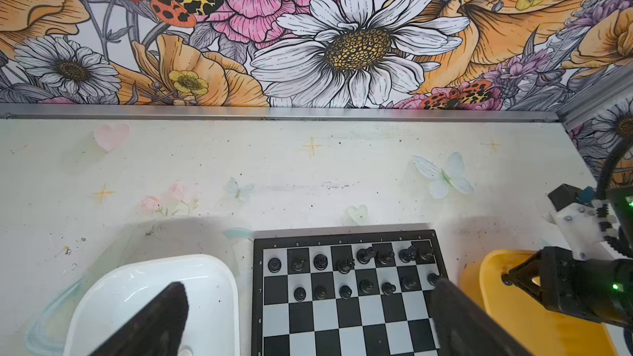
If the image is split into two equal columns numbered 0 and 1 from the right, which holds the white tray seen at [130, 286], column 0 or column 1?

column 1

Was the camera aimed too far right to have the white tray seen at [130, 286] centred?

yes

